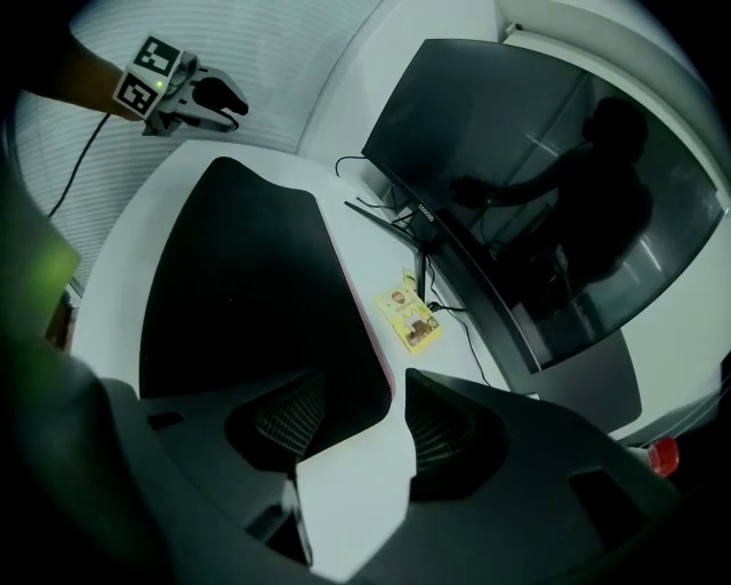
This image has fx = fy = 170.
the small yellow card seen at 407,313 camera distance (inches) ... 10
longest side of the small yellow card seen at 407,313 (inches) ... 4
